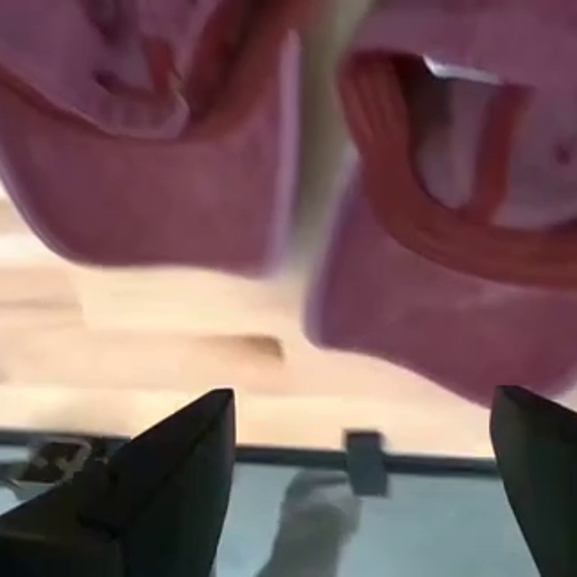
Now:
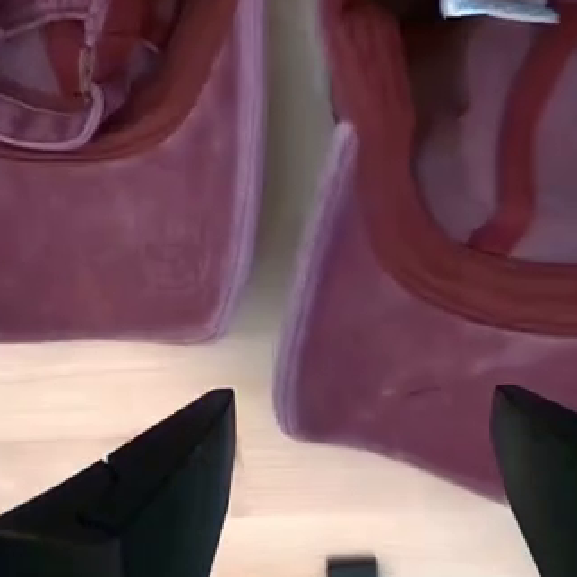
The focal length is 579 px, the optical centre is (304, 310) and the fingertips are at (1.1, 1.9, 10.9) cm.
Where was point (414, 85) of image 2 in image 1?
[411, 110]
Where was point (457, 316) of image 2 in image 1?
[444, 267]
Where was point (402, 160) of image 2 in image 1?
[402, 161]
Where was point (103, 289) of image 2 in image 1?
[185, 234]
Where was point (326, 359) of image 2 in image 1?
[344, 294]
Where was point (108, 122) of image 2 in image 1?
[189, 122]
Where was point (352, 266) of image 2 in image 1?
[363, 232]
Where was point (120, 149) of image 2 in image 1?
[197, 137]
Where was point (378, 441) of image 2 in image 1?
[385, 352]
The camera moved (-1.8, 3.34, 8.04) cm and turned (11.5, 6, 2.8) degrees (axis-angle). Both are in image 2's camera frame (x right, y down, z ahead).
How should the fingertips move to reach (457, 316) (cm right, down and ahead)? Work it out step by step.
In image 1: (444, 267)
Lens distortion: small
Corrected for the turn = (444, 267) rotated by (-11.5, -6, -2.8) degrees = (382, 378)
Parallax in x = 382 − 457 = -75 px
Pixels from centre = 382 − 304 = 78 px
Depth = (focal length × move right − pixels from centre × move ahead) ÷ parallax = (579 × (-1.8) − 78 × 8.04) ÷ (-75) = (-1042.2 − 627.12) ÷ (-75) = -1669.32 ÷ (-75) = 22.3 cm
Right of the camera = (x − centre x) × depth ÷ focal length = (457 − 304) × 22.3 ÷ 579 = 5.9 cm
Down from the camera = (y − centre y) × depth ÷ focal length = (316 − 310) × 22.3 ÷ 579 = 0.2 cm
Offset = (right, down, depth) − fingertips = (5.9, 0.2, 22.3) − (1.1, 1.9, 10.9) = (4.8, -1.7, 11.4) cm
Would closing now pinch that exact spot? no
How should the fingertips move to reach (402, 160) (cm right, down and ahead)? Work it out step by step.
In image 1: (402, 161)
Lens distortion: small
Corrected for the turn = (402, 161) rotated by (-11.5, -6, -2.8) degrees = (334, 278)
Parallax in y = 278 − 160 = 118 px
Pixels from centre = 278 − 310 = -32 px
Depth = (focal length × move down − pixels from centre × move ahead) ÷ parallax = (579 × 3.34 − (-32) × 8.04) ÷ 118 = (1933.86 − (-257.28)) ÷ 118 = 2191.14 ÷ 118 = 18.6 cm
Right of the camera = (x − centre x) × depth ÷ focal length = (402 − 304) × 18.6 ÷ 579 = 3.1 cm
Down from the camera = (y − centre y) × depth ÷ focal length = (160 − 310) × 18.6 ÷ 579 = -4.8 cm
Offset = (right, down, depth) − fingertips = (3.1, -4.8, 18.6) − (1.1, 1.9, 10.9) = (2.0, -6.7, 7.7) cm
Would closing now pinch that exact spot? no
